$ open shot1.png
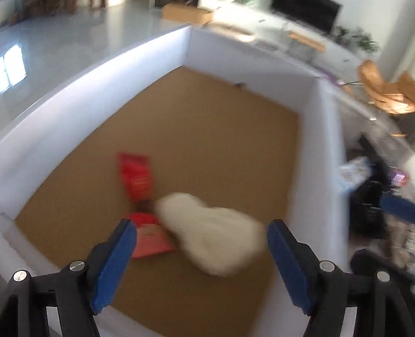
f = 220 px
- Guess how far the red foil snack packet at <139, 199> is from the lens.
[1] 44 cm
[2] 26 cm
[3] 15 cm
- [2]
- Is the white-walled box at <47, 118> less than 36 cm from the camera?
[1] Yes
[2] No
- [1]
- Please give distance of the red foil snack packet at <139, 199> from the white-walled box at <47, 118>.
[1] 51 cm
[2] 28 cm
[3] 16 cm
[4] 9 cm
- [3]
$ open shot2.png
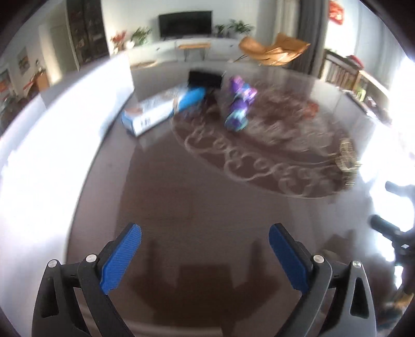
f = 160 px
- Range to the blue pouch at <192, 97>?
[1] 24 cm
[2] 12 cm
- [1]
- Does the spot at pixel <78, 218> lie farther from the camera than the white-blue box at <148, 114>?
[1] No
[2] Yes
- [1]
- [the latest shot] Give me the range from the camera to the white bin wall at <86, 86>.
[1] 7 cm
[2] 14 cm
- [2]
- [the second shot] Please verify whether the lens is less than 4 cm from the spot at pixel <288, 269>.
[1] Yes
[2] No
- [2]
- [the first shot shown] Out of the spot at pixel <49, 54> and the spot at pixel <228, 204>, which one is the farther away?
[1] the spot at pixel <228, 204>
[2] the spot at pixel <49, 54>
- [2]
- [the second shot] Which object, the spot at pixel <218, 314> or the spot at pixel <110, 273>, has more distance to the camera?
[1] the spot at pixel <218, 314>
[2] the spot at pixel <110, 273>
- [1]
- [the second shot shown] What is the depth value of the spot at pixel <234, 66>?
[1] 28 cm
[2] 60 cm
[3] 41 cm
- [3]
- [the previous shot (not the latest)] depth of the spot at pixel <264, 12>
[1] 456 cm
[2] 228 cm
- [2]
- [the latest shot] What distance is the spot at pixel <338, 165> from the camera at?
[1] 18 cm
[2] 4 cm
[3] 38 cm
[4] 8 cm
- [1]
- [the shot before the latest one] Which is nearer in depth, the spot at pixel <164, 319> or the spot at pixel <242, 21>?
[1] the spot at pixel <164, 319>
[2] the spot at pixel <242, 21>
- [1]
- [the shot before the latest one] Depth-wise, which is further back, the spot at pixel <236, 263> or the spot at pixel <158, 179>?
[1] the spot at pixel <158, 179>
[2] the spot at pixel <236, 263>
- [1]
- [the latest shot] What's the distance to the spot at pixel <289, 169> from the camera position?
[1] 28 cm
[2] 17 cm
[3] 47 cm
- [2]
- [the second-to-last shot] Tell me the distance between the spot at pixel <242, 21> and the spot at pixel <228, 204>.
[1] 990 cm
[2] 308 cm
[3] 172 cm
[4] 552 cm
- [2]
